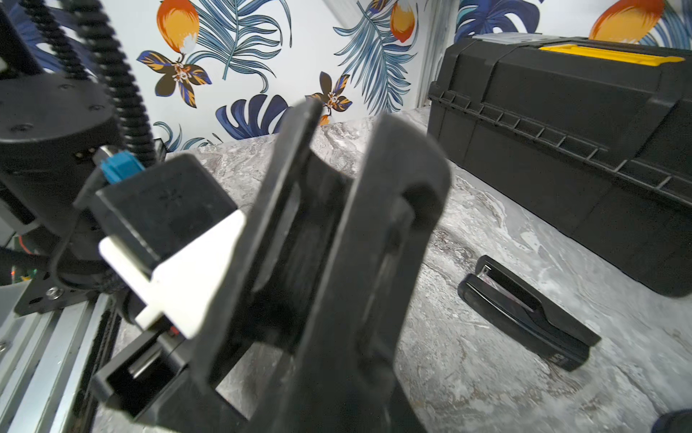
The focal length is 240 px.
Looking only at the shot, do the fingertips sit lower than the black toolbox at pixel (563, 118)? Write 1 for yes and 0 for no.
1.
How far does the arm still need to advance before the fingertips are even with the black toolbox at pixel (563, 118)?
25.1 cm.
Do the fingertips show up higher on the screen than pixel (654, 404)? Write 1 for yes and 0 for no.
1.
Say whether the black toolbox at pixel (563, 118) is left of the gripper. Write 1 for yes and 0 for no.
0
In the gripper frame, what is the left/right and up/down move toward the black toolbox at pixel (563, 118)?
Right: 27.6 cm, up: 5.2 cm.
